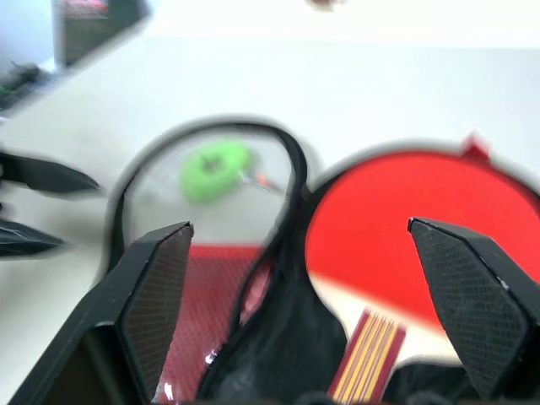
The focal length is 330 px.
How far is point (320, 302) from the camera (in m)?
0.224
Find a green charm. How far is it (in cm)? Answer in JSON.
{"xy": [211, 173], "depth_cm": 33.0}
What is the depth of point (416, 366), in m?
0.191
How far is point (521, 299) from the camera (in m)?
0.062
